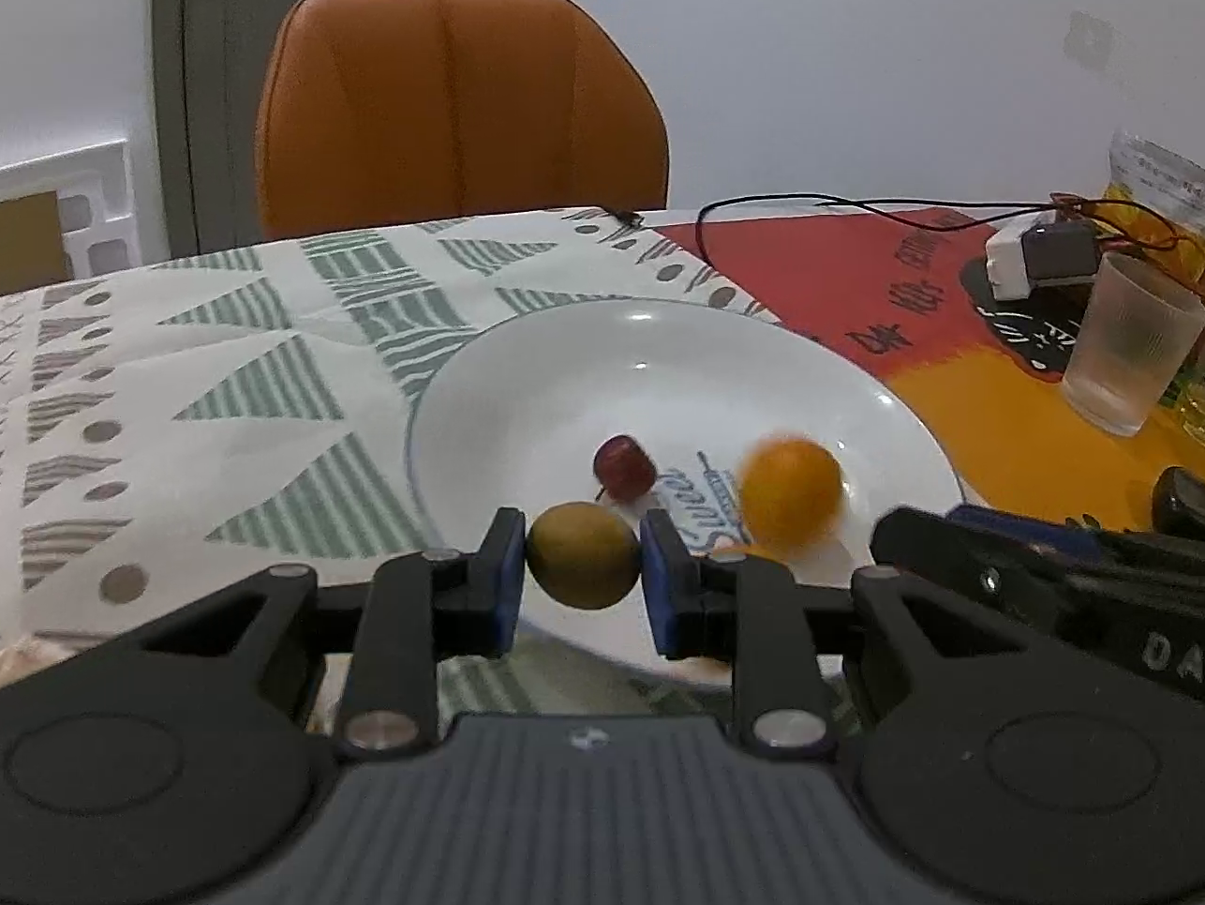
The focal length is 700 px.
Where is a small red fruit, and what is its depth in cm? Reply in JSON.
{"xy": [624, 468], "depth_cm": 25.4}
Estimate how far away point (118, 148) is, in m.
1.231
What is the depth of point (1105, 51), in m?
0.545
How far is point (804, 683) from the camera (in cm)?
6.7
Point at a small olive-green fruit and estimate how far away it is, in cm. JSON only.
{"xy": [585, 565], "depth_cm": 12.9}
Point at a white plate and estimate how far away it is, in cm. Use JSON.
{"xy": [500, 363], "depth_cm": 28.7}
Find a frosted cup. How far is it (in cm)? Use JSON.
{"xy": [1133, 354], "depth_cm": 33.8}
